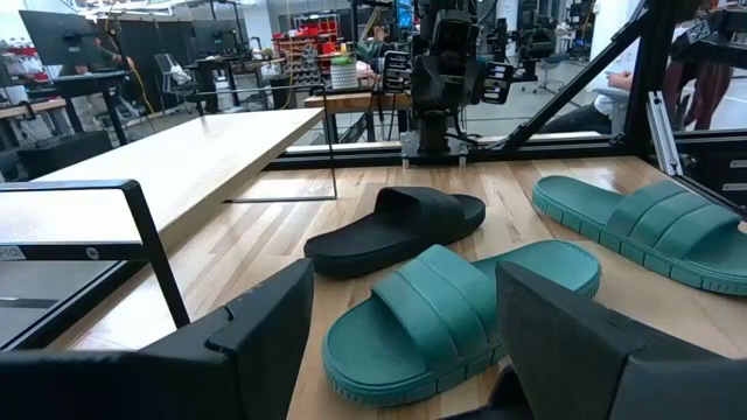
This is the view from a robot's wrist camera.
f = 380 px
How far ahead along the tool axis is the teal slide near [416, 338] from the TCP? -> To be level with the teal slide near [416, 338], the gripper must still advance 122 mm.
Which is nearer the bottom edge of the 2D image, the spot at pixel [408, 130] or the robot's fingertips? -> The robot's fingertips are nearer the bottom of the 2D image than the spot at pixel [408, 130].
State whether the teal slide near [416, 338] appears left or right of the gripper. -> The teal slide near [416, 338] is positioned to the gripper's right.
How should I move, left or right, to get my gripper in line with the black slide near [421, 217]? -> To reach the black slide near [421, 217], the hand has to go right.
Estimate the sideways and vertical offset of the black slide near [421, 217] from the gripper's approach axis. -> In the gripper frame, pointing the fingers straight at the black slide near [421, 217] calls for a shift of 42 mm right and 100 mm down.
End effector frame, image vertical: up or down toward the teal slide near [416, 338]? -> For the fingers to point right at the teal slide near [416, 338], the wrist-cam view says move down.
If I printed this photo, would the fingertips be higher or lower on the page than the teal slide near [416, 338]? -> The fingertips are higher in the photo.
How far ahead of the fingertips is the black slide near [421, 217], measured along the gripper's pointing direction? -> The approach-axis offset between the TCP and the black slide near [421, 217] is 317 mm.
